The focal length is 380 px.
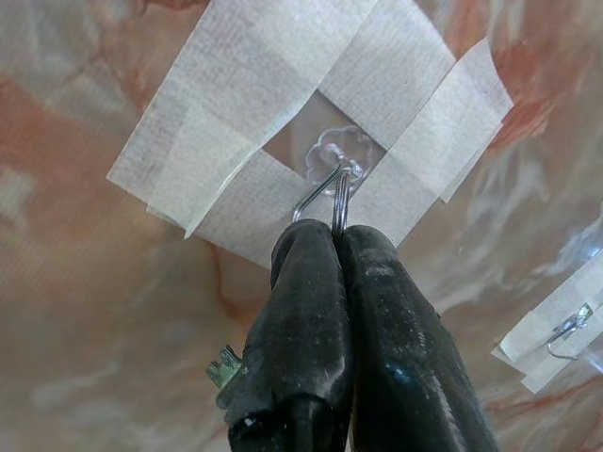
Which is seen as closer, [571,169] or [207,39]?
[207,39]

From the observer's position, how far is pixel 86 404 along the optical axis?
0.133 meters

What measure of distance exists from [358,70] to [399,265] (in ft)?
0.195

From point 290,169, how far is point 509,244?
120 mm

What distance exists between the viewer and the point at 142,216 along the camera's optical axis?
0.107 meters

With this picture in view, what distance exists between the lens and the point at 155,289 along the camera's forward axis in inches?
4.68

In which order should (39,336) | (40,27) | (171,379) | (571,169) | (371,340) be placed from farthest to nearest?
(571,169), (171,379), (39,336), (40,27), (371,340)

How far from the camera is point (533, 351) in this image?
8.92 inches

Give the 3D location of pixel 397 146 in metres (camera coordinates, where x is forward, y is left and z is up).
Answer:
(0.123, -0.031, 0.025)

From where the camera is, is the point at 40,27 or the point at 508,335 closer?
the point at 40,27

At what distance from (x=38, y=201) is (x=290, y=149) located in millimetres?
68

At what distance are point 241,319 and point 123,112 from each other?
8.2 centimetres

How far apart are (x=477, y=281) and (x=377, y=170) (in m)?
0.093

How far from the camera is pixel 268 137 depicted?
0.357 feet

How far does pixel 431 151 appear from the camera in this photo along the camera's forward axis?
0.425ft

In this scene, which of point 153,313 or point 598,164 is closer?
point 153,313

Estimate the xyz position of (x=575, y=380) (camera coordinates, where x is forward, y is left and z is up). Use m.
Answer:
(0.266, -0.193, -0.112)

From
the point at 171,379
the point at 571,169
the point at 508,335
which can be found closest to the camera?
the point at 171,379

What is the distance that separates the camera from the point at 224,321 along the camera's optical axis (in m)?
0.138

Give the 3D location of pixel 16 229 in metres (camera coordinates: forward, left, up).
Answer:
(0.097, 0.074, -0.002)

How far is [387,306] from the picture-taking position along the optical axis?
0.062m

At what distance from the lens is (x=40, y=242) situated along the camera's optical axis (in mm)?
100

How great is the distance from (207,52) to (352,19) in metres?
0.039
